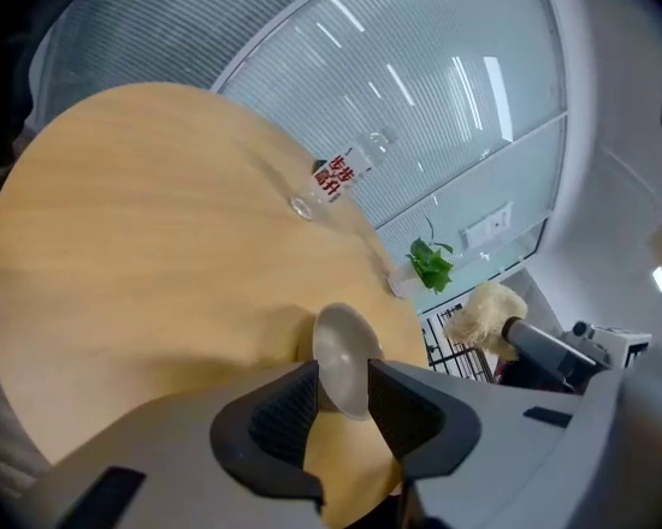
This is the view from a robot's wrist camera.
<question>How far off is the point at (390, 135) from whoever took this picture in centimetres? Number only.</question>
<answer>25.4</answer>
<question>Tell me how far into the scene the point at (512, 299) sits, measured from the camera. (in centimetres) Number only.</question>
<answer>11.3</answer>
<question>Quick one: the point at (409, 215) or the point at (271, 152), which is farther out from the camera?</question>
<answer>point at (409, 215)</answer>
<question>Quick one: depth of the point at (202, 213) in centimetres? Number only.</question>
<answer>17.6</answer>
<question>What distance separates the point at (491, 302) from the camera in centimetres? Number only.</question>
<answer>11.5</answer>
